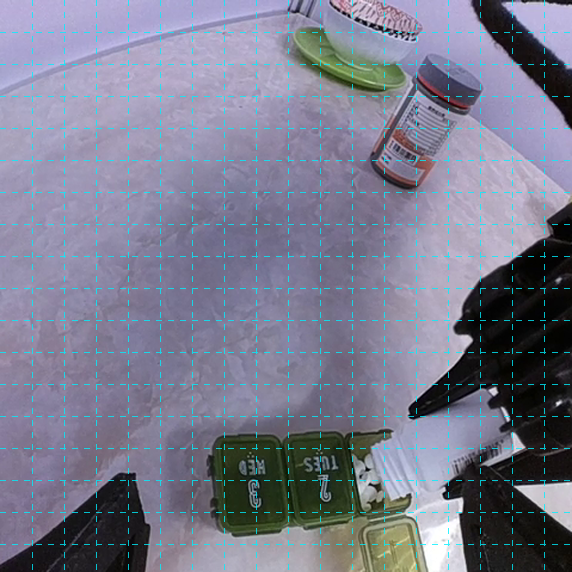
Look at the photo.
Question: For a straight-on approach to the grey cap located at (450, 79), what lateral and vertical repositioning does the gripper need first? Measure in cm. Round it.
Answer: Right 11 centimetres and up 11 centimetres.

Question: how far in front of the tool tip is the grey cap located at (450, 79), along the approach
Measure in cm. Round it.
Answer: 24 centimetres.

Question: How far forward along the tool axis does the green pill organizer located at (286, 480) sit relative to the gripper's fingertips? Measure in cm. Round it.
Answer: 5 centimetres.

